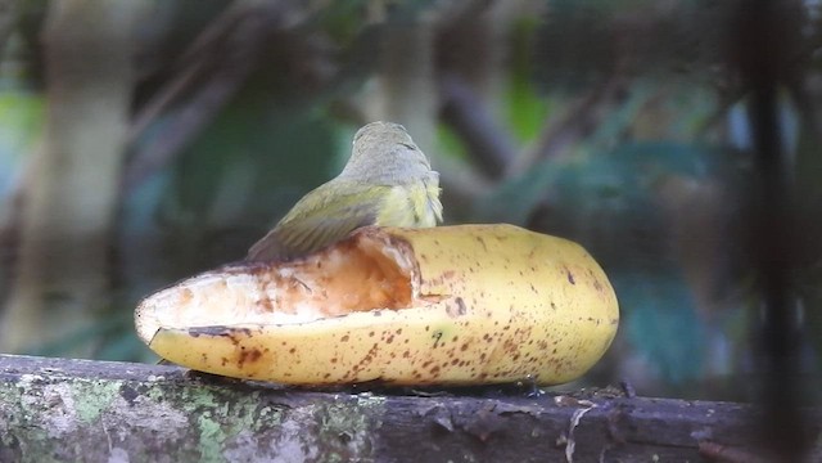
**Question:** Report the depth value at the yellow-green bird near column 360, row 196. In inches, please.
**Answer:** It's roughly 21.0 inches from the lens.

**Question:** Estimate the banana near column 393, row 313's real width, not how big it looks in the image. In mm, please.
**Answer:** Somewhere near 45 millimeters.

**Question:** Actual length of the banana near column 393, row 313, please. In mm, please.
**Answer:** It's about 141 millimeters long.

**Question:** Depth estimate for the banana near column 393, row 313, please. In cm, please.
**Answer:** 39.7 centimeters, roughly.

